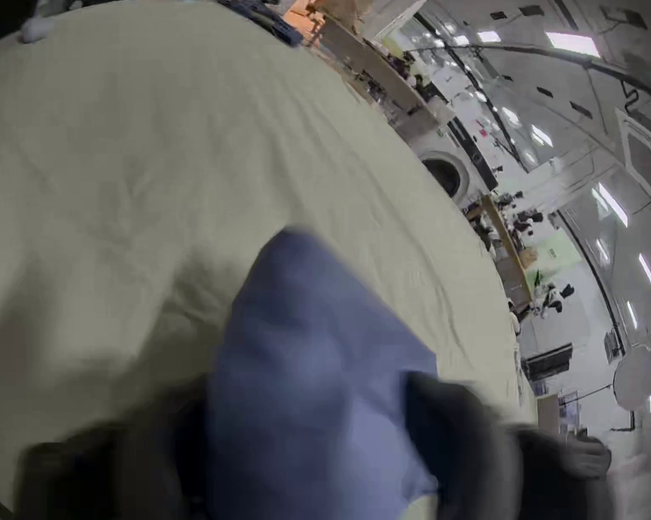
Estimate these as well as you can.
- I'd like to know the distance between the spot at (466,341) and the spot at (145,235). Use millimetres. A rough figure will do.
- 528 mm.
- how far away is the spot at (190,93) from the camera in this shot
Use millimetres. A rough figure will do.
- 186 mm.
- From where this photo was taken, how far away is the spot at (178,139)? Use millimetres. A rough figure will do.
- 156 mm.
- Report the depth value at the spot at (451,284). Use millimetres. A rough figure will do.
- 476 mm.
